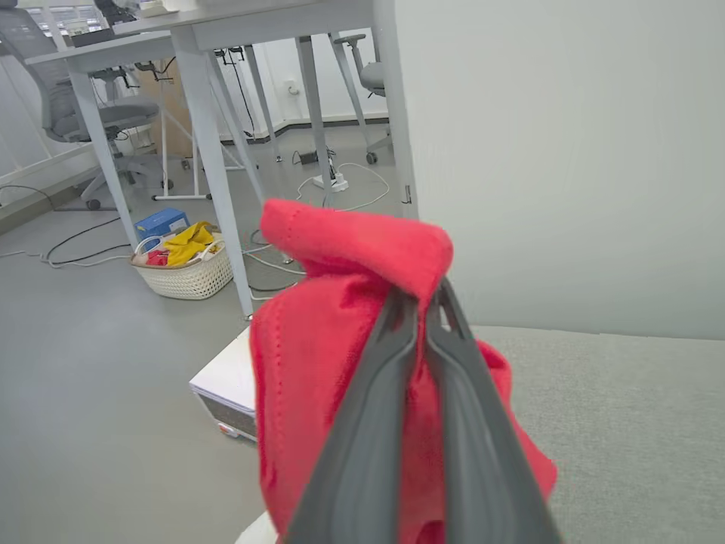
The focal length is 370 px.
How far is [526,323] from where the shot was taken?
68.0 centimetres

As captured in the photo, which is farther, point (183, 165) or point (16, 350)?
point (183, 165)

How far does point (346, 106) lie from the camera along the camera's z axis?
2981 mm

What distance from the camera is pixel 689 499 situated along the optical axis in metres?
0.245

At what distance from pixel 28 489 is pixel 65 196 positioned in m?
2.093

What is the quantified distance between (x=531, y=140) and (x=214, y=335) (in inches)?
38.23

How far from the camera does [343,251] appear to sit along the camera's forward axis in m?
0.104

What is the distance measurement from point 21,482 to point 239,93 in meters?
2.184

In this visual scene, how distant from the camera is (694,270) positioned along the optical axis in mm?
504

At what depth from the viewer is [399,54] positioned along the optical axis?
0.503 m

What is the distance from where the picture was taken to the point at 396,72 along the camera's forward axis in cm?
51.8

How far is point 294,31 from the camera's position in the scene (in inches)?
26.01

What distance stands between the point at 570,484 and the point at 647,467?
0.213 ft

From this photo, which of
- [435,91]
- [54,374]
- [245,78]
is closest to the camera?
[435,91]

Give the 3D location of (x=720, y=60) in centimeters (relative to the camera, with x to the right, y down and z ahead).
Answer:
(41.1, -24.5, 35.8)

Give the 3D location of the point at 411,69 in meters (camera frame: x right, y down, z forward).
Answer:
(0.069, -0.288, 0.507)

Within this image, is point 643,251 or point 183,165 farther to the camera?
point 183,165

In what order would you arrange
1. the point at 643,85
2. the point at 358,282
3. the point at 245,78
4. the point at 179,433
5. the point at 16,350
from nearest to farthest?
1. the point at 358,282
2. the point at 643,85
3. the point at 179,433
4. the point at 16,350
5. the point at 245,78

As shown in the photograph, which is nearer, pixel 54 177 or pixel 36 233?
pixel 36 233

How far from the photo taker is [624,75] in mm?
407

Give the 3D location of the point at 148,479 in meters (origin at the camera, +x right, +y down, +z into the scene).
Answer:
(-0.423, 0.413, 0.782)

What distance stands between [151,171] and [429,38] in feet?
7.507

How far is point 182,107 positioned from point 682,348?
8.698 ft
